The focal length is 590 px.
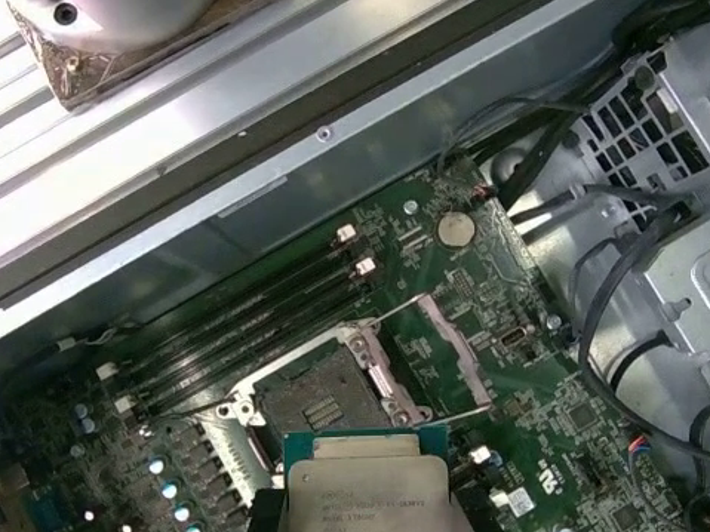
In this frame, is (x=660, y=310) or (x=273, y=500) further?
(x=660, y=310)

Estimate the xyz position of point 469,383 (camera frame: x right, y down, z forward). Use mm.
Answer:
(62, 64, 321)

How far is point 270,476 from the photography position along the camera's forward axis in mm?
311

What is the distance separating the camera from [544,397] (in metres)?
0.321

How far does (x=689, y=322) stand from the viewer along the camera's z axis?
0.246m

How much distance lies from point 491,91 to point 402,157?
54 mm

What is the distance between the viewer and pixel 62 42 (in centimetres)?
34.3

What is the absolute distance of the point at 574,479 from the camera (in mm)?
317

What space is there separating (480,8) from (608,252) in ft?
0.666

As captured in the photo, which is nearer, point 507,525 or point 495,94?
point 495,94

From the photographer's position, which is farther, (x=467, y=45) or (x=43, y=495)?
(x=43, y=495)

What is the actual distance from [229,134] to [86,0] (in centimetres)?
10.2

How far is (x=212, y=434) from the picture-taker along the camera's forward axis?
316mm

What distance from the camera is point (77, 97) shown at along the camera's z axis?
35.2 cm

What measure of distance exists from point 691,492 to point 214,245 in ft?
0.957

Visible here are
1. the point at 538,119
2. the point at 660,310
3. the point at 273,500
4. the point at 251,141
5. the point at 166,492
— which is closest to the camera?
the point at 273,500

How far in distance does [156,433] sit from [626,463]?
0.257 m

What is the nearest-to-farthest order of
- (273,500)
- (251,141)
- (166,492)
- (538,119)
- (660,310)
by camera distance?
(273,500) → (251,141) → (660,310) → (166,492) → (538,119)

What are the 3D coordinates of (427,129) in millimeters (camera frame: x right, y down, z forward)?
(31, -59, 257)

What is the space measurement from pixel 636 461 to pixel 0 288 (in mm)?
315

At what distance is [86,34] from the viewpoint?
13.22 inches

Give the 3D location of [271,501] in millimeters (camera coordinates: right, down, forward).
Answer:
(-21, 59, 145)

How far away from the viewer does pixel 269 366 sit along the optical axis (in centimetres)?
32.0
